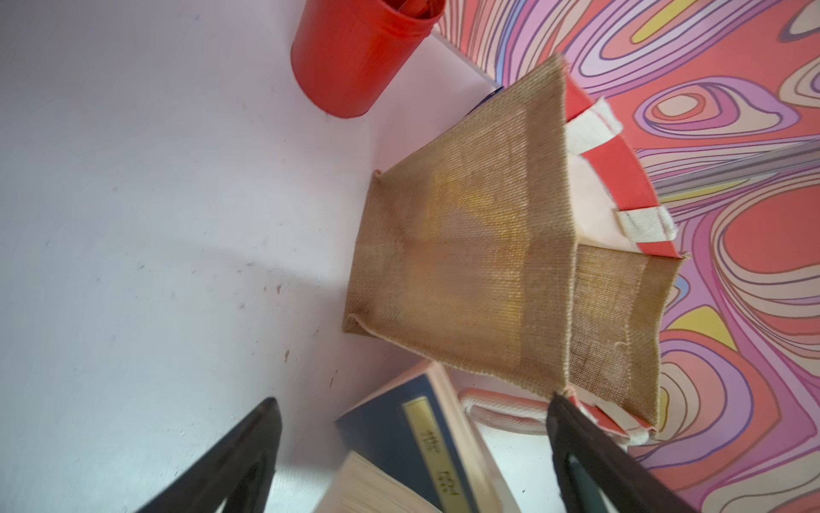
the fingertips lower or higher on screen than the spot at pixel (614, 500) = higher
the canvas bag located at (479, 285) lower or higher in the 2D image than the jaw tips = higher
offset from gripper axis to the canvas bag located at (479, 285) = right 1.9 in / down 0.9 in
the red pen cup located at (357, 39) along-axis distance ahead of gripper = 9.3 in
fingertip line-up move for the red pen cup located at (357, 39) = left 1.8 in / up 5.1 in
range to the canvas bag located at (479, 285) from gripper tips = 4.7 in
